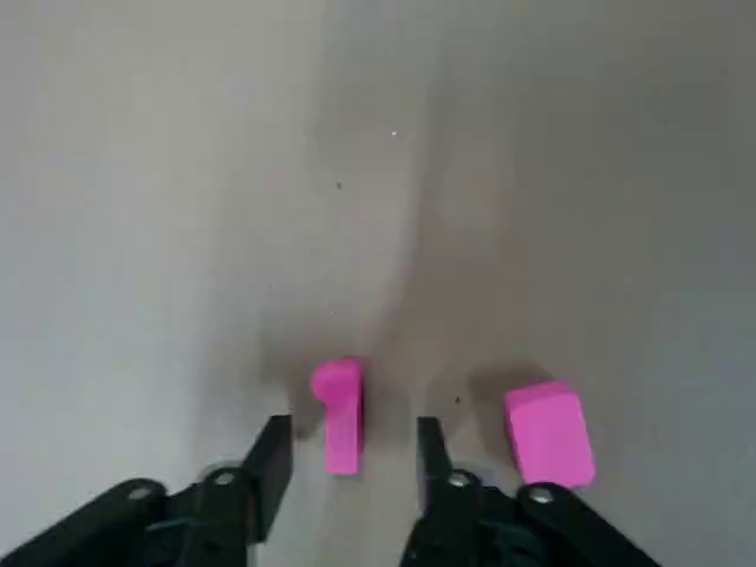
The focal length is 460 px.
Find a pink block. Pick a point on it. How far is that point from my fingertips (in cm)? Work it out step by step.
Where the fingertips would meet: pixel (355, 438), depth ≈ 15.6 cm
Pink block: pixel (545, 412), depth ≈ 14.7 cm
Ahead = object depth - fingertip depth = 14.7 - 15.6 = -0.9 cm
Right of the fingertips ≈ 6.1 cm
Down from the fingertips ≈ -1.1 cm
Total distance = sqrt(ahead^2 + right^2 + down^2) = sqrt((-0.9)^2 + 6.1^2 + (-1.1)^2) = 6.3 cm
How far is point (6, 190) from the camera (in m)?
0.158
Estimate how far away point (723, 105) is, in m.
0.140
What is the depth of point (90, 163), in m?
0.155
